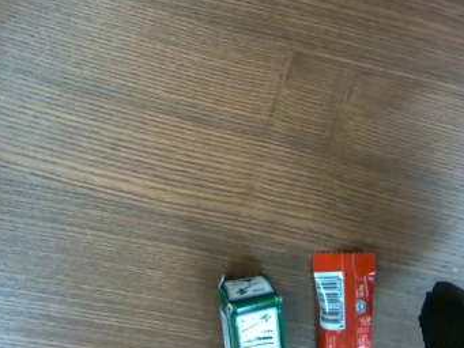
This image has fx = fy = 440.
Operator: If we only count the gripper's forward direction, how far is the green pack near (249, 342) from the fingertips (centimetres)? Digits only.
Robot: 8.8
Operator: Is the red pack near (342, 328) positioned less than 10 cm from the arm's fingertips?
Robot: No.
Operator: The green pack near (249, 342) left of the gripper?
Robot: No.
